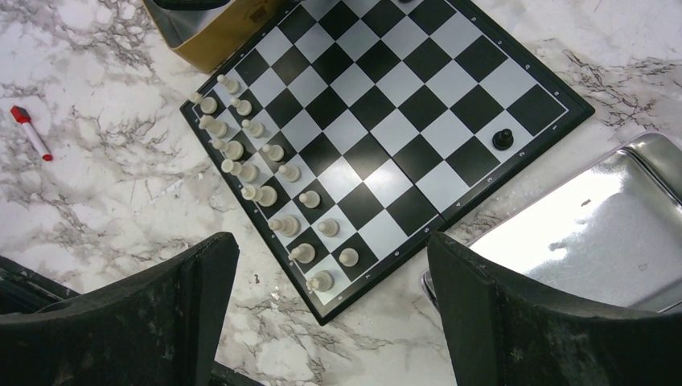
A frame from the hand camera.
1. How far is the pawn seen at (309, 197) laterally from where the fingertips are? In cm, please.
2.4cm left
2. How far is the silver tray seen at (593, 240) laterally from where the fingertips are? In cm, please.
19.7cm right
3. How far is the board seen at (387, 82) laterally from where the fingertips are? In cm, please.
4.6cm right
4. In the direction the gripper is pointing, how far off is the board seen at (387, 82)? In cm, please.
~20.1cm
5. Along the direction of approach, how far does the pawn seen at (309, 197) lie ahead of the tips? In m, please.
~0.116m
